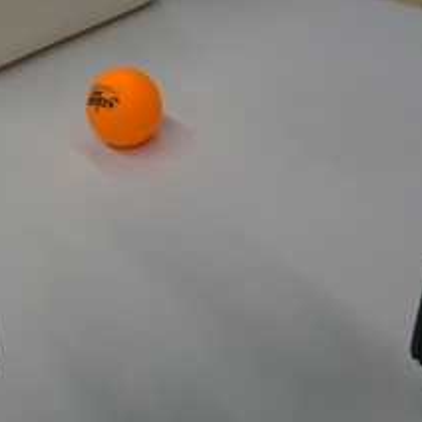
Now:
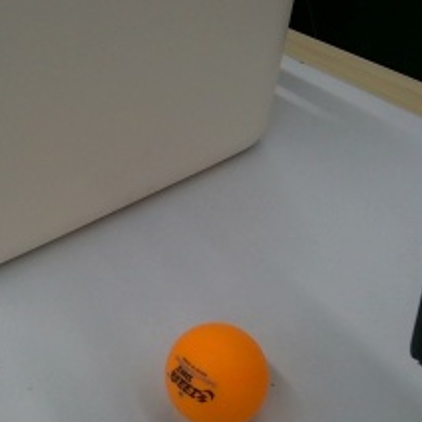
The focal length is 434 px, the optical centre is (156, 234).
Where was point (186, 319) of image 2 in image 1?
hidden
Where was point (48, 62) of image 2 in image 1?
out of view
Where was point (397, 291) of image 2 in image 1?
[264, 70]
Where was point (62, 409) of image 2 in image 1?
[13, 160]
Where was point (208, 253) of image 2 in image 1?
hidden
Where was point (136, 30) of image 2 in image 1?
out of view
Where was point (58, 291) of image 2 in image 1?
[0, 102]
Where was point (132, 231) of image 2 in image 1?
[57, 62]
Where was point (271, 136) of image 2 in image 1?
out of view
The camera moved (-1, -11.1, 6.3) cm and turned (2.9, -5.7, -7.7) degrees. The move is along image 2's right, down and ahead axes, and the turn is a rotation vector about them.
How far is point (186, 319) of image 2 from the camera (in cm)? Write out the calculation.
Same point in image 1: hidden, so can't triangulate
Estimated depth ~ 21.2 cm
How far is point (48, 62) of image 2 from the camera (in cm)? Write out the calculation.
Same point in image 1: out of view, so can't triangulate
Estimated depth ~ 17.3 cm
